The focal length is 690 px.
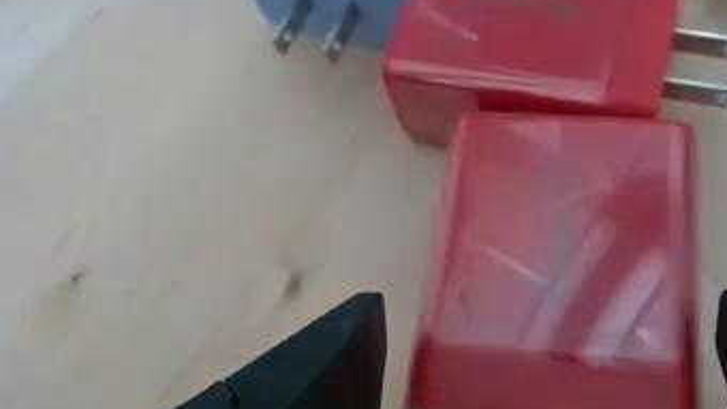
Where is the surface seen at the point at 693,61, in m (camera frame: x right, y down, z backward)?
(0.077, -0.034, -0.151)

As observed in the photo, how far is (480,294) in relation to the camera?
11.2cm

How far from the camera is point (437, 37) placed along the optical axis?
0.455 ft

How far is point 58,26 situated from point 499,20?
13.3 centimetres

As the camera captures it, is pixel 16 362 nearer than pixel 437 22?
No

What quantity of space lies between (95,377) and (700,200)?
0.432 ft

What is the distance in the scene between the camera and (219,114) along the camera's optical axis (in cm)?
18.0

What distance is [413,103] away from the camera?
0.146 metres

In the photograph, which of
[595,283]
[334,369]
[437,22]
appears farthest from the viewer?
[437,22]

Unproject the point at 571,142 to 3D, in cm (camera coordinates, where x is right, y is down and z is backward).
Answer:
(3.8, -1.1, -12.0)

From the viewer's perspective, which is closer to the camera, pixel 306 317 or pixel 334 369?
pixel 334 369

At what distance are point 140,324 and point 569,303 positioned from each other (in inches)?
3.74

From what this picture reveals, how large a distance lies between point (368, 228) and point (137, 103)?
74 mm

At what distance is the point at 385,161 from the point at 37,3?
0.122 m

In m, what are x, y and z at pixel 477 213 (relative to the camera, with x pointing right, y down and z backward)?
(0.020, 0.001, -0.119)

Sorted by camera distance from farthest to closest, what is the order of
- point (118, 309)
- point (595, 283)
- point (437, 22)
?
point (118, 309), point (437, 22), point (595, 283)

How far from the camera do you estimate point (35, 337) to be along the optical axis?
164 millimetres

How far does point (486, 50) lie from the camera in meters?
0.134

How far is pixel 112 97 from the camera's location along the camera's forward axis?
19.1 centimetres

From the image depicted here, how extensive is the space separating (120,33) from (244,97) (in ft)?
0.153

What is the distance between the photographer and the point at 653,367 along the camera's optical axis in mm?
100

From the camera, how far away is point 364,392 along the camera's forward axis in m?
0.094
